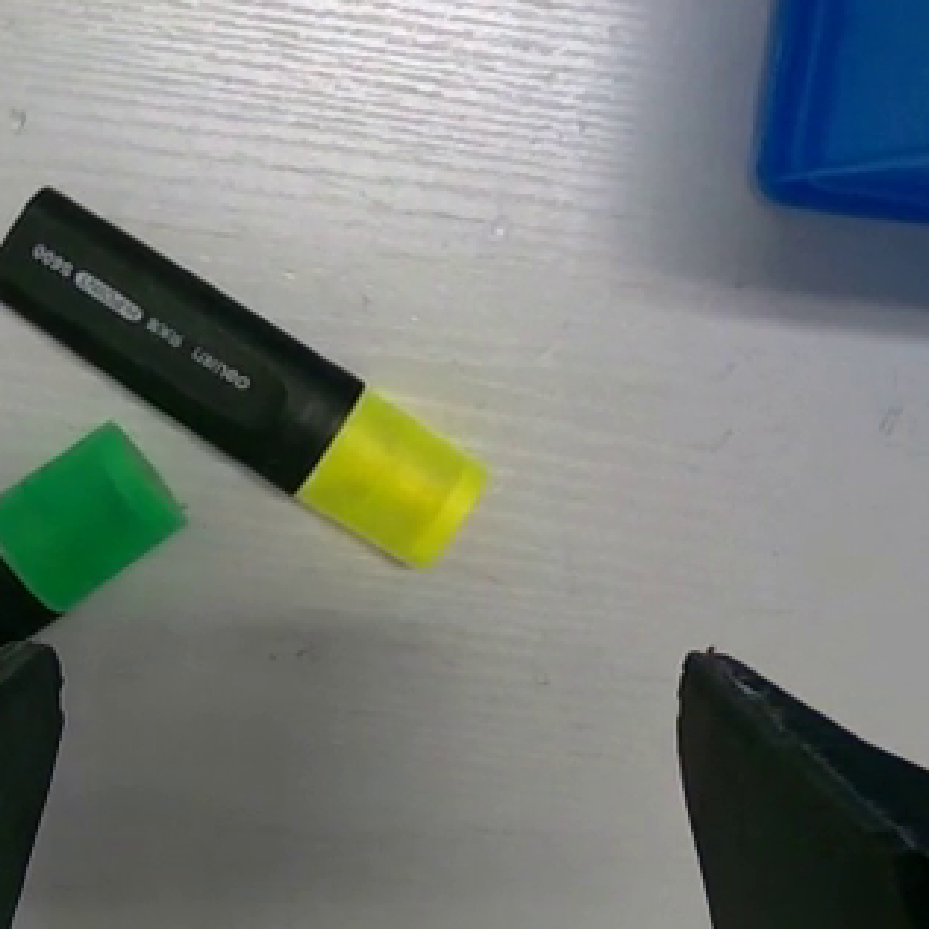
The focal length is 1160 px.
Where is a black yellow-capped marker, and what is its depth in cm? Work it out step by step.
Pixel: (180, 342)
Opposite edges: (12, 232), (460, 526)
Size in pixels = sqrt((460 - 12)^2 + (526 - 232)^2) = 536 px
Actual size ≈ 10.3 cm
Distance from the camera = focal length * actual size / size in pixels = 1160 * 10.3 / 536 = 22.3 cm
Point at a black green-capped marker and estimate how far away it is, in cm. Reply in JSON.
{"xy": [57, 533], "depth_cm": 22.7}
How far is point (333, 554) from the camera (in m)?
0.251
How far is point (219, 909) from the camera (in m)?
0.268
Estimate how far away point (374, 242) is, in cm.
23.7
